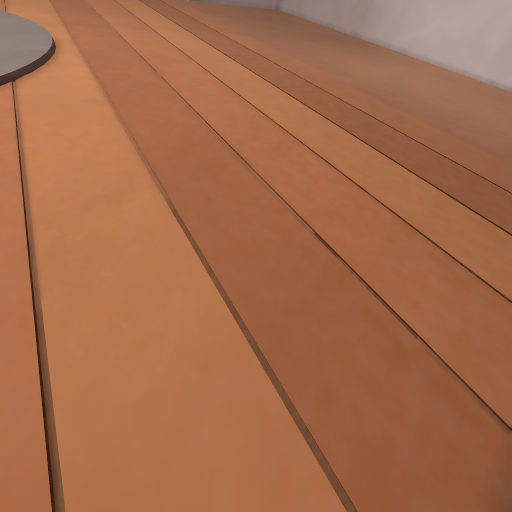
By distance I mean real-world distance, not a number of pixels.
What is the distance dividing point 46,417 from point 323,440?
0.40 metres

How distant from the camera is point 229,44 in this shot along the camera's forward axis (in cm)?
150.5

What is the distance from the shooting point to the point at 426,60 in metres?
2.13

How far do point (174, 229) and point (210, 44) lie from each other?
6.108 ft

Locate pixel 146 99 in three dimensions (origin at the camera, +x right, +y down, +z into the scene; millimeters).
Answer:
(-480, -686, 812)

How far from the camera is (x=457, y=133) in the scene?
1034 millimetres

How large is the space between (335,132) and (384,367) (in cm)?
93.3

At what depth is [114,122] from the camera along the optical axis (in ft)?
2.24

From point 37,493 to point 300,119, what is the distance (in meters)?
1.24

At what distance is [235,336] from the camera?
1.118 ft

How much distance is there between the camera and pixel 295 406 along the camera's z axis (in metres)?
0.30

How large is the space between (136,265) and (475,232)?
96.2 centimetres

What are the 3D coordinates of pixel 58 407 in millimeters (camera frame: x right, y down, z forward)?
(-282, 216, 265)

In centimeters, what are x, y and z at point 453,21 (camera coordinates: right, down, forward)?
(200.4, -238.0, 188.2)

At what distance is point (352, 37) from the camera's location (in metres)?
2.50

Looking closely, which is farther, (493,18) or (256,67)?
(493,18)

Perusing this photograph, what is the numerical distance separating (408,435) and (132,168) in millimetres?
862

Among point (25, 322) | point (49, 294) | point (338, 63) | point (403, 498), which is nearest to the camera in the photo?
point (403, 498)

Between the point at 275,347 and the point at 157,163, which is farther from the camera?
the point at 157,163

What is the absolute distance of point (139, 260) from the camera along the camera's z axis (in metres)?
0.40

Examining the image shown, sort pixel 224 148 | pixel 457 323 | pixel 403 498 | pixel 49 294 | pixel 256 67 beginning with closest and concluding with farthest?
1. pixel 403 498
2. pixel 49 294
3. pixel 457 323
4. pixel 224 148
5. pixel 256 67

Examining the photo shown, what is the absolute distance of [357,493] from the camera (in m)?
0.25

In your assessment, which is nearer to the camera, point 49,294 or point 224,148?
point 49,294
